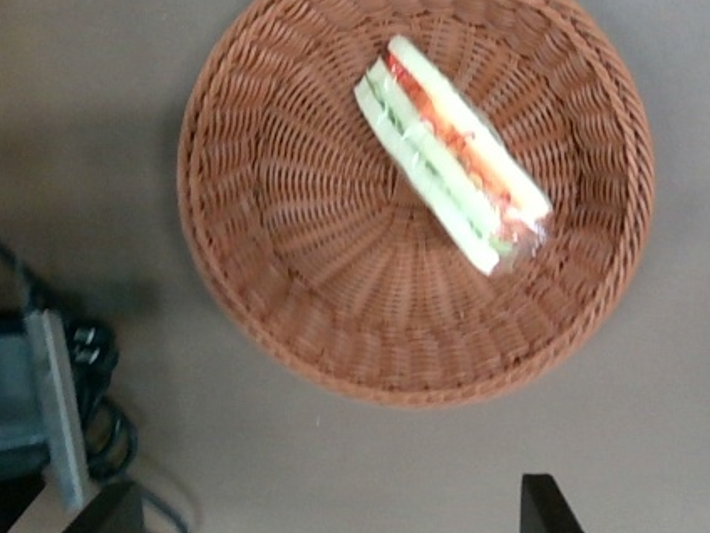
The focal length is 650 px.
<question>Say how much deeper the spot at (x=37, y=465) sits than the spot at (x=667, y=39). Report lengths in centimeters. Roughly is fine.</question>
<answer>approx. 10 cm</answer>
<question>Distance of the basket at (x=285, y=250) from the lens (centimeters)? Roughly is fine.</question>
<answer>approx. 47 cm</answer>
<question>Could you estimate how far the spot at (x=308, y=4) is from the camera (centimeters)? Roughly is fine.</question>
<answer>approx. 38 cm</answer>
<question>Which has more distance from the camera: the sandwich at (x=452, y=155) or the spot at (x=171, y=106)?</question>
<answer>the spot at (x=171, y=106)</answer>
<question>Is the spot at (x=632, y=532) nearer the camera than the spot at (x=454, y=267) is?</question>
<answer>nope</answer>
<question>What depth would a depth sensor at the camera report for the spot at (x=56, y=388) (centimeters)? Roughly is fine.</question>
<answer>approx. 45 cm</answer>
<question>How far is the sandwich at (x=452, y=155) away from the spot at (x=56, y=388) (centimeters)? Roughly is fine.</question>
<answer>approx. 31 cm</answer>
